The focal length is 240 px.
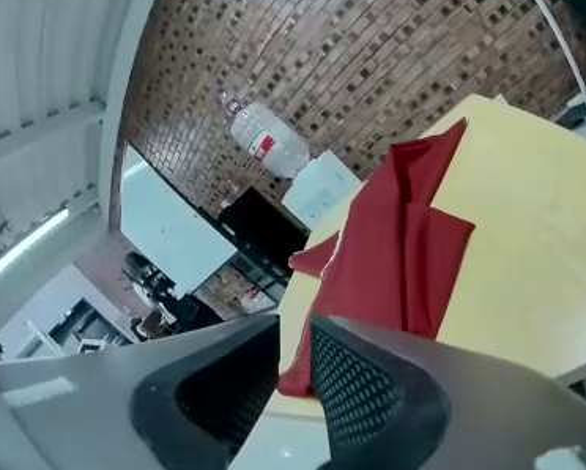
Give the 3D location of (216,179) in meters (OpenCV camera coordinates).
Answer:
(-0.628, -0.448, 1.860)

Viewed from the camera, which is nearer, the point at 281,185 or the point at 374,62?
the point at 374,62

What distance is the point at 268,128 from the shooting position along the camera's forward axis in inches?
43.63

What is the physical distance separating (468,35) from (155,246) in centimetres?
240.8

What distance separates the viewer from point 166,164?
1971 millimetres

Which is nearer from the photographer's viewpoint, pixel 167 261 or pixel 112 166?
pixel 167 261

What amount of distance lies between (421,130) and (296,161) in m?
0.703

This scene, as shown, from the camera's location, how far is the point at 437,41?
0.805 meters

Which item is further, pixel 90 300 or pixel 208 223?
pixel 90 300

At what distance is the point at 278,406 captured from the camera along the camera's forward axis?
32.6 centimetres

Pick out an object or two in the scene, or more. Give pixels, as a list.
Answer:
- red tablecloth (393, 251)

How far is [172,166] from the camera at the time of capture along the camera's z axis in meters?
1.956

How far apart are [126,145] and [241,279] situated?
49.09 inches

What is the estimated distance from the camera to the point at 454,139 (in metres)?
0.377

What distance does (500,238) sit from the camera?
20.3 cm

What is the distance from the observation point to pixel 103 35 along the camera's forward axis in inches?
50.45

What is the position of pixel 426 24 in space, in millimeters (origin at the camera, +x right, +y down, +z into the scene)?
(637, -969, 772)

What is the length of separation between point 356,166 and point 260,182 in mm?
715
